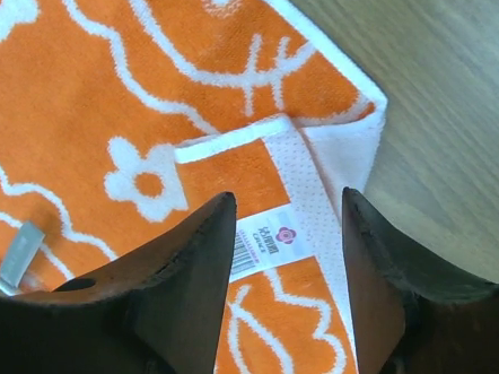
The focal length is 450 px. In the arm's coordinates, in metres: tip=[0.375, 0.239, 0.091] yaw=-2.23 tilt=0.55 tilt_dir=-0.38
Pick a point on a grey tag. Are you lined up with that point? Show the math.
Grey tag: at (24, 246)
Where the gripper would land: (310, 150)
Offset right in the picture ≈ -0.155 m
Offset up in the picture ≈ -0.061 m
Picture right, in the arm's axes = (cos(yaw), sin(yaw)) = (cos(-2.23), sin(-2.23)) = (-0.612, -0.790)
Picture up, in the arm's axes = (-sin(yaw), cos(yaw)) = (0.790, -0.612)
Move = offset right × picture right + offset up × picture up = -0.155 × (-0.612, -0.790) + (-0.061) × (0.790, -0.612) = (0.047, 0.160) m
New position = tip + move = (0.375, 0.239) + (0.047, 0.160) = (0.422, 0.399) m
Length of the move = √(0.047² + 0.160²) = 0.167 m
Lined up (within 0.02 m)? 0.167 ≥ 0.02, so no
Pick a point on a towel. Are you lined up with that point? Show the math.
Towel: at (129, 77)
Where the gripper would land: (310, 150)
Offset right in the picture ≈ -0.085 m
Offset up in the picture ≈ 0.029 m
Picture right, in the arm's axes = (cos(yaw), sin(yaw)) = (cos(-2.23), sin(-2.23)) = (-0.612, -0.790)
Picture up, in the arm's axes = (-sin(yaw), cos(yaw)) = (0.790, -0.612)
Move = offset right × picture right + offset up × picture up = -0.085 × (-0.612, -0.790) + 0.029 × (0.790, -0.612) = (0.075, 0.049) m
New position = tip + move = (0.375, 0.239) + (0.075, 0.049) = (0.450, 0.288) m
Length of the move = √(0.075² + 0.049²) = 0.090 m
Lined up (within 0.02 m)? 0.090 ≥ 0.02, so no
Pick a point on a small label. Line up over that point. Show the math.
Small label: at (270, 235)
Where the gripper would land: (310, 150)
Offset right in the picture ≈ -0.019 m
Offset up in the picture ≈ -0.041 m
Picture right, in the arm's axes = (cos(yaw), sin(yaw)) = (cos(-2.23), sin(-2.23)) = (-0.612, -0.790)
Picture up, in the arm's axes = (-sin(yaw), cos(yaw)) = (0.790, -0.612)
Move = offset right × picture right + offset up × picture up = -0.019 × (-0.612, -0.790) + (-0.041) × (0.790, -0.612) = (-0.021, 0.040) m
New position = tip + move = (0.375, 0.239) + (-0.021, 0.040) = (0.354, 0.279) m
Length of the move = √((-0.021)² + 0.040²) = 0.045 m
Lined up before the move (within 0.02 m)? 0.045 ≥ 0.02, so no
